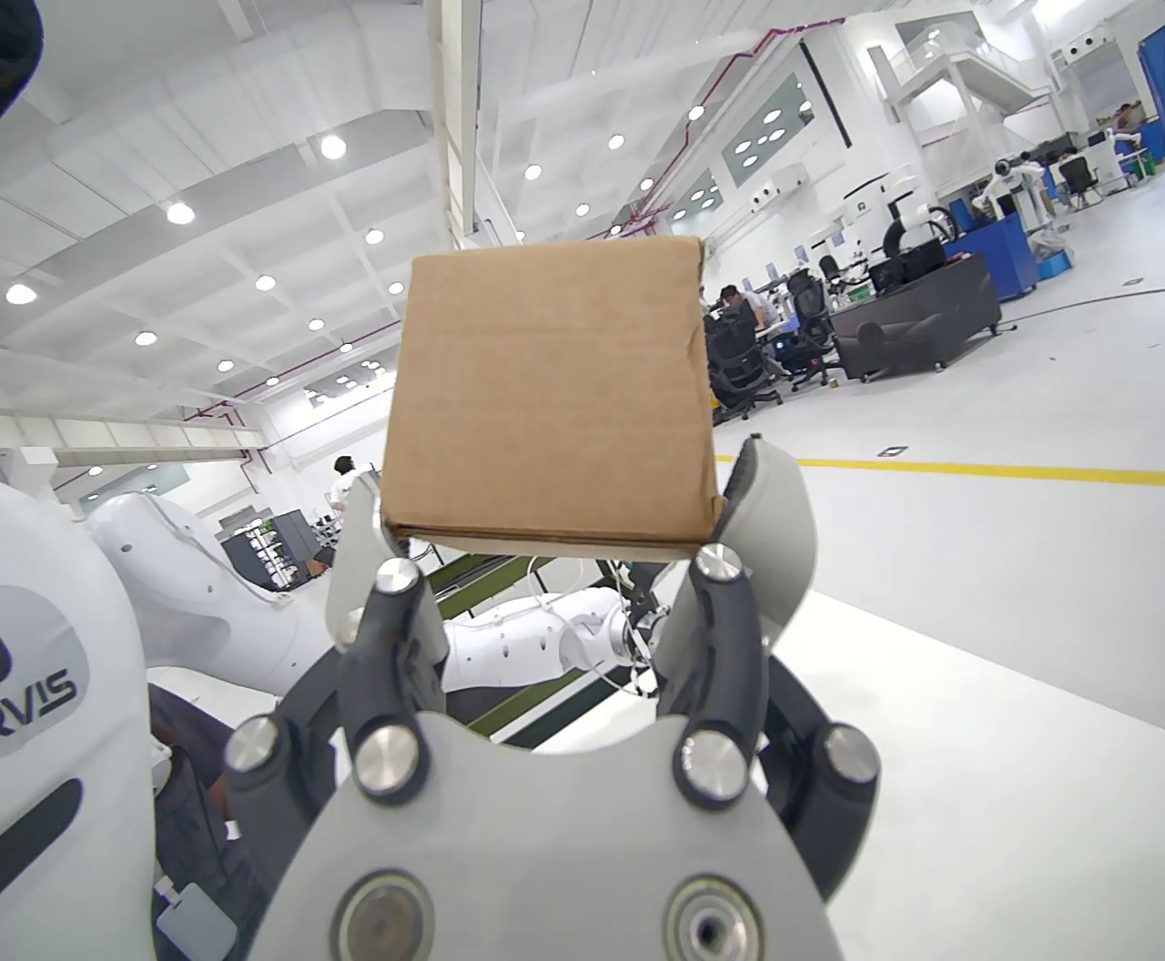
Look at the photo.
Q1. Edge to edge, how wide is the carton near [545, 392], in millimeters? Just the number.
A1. 79

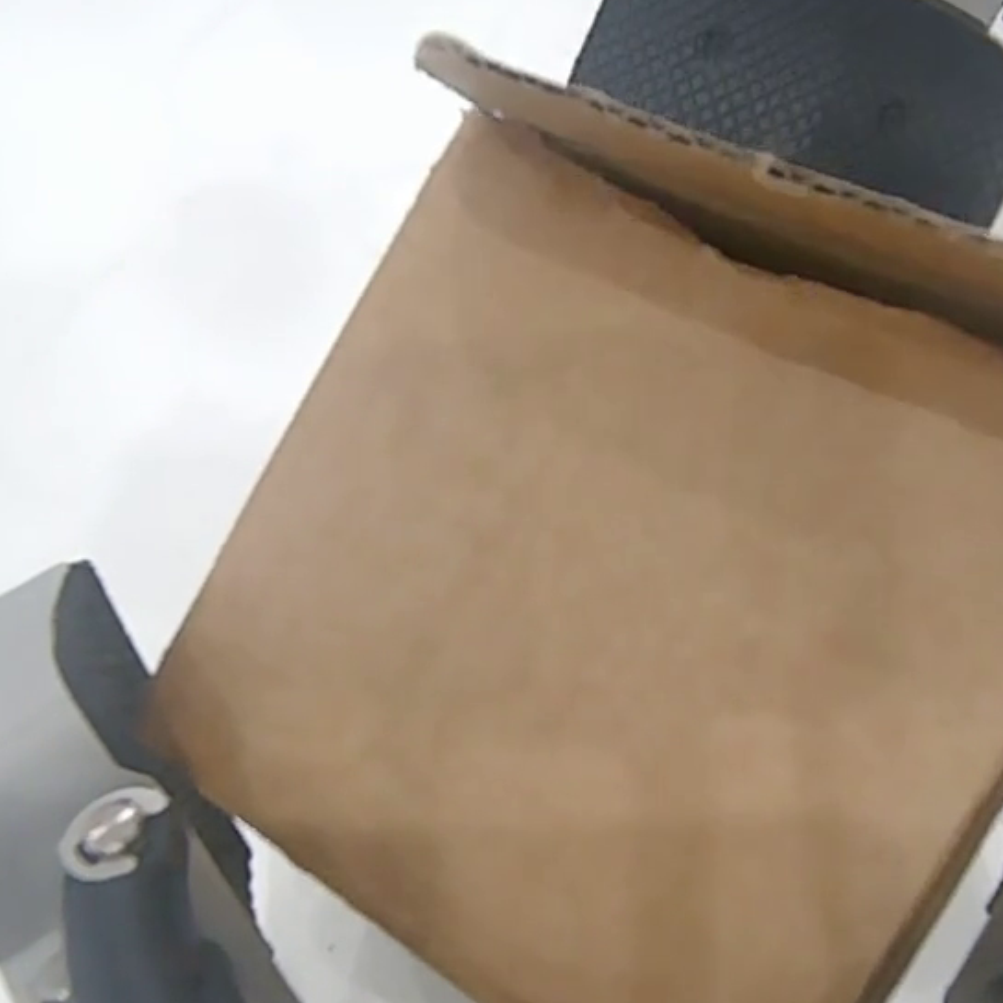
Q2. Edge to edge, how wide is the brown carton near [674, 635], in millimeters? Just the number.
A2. 84

